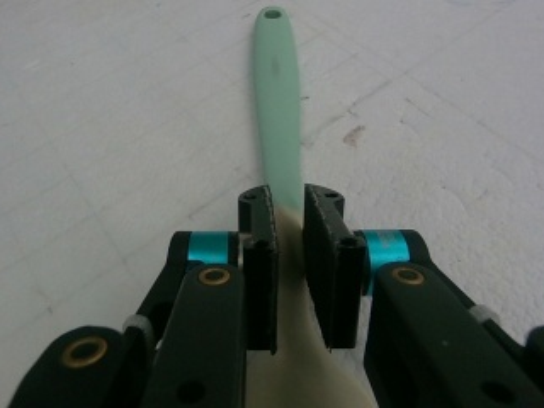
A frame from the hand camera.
### Estimate depth: pixel <75, 198>.
11.7 cm.

### Can you tell how far the mint-green spatula at pixel <277, 102> is from the camera? If something is missing from the image, reply 'null'.
14.0 cm.

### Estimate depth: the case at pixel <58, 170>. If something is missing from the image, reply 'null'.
null

### What depth would a depth sensor at the camera report for pixel <243, 148>?
12.9 cm.

